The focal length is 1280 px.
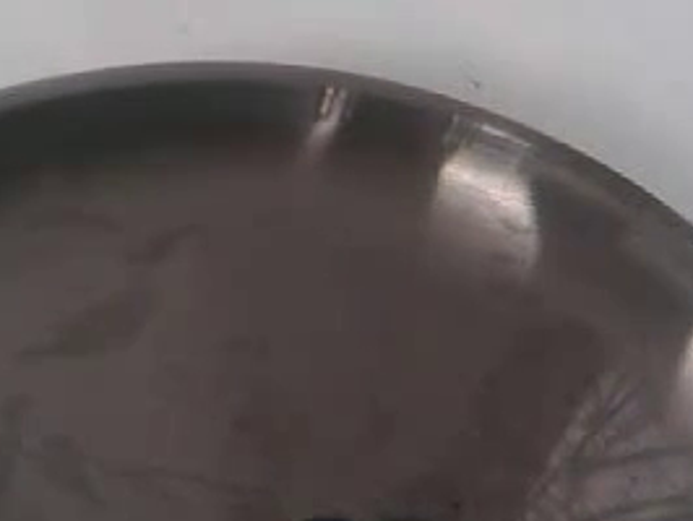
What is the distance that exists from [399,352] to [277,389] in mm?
22

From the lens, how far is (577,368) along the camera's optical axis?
0.729 feet

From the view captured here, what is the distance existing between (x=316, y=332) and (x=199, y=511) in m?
0.035

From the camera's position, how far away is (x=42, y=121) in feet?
0.682

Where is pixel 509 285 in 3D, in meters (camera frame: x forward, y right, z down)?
(0.223, 0.028, 0.004)

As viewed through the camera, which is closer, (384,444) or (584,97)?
(384,444)

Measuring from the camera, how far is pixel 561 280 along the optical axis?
0.739 ft

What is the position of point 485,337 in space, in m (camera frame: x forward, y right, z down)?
(0.220, 0.024, 0.013)

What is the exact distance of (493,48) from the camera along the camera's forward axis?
25.9 centimetres

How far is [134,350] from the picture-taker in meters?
0.204

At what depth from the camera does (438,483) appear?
0.691 ft

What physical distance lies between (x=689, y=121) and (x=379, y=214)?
85 millimetres

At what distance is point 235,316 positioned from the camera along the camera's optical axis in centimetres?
21.0

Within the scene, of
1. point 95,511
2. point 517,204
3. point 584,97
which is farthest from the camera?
point 584,97

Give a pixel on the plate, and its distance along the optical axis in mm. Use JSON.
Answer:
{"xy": [564, 360], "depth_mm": 222}

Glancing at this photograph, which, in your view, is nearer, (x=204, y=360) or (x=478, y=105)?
(x=204, y=360)

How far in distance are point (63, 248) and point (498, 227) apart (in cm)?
7.5

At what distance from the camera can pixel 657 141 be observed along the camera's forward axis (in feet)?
0.869
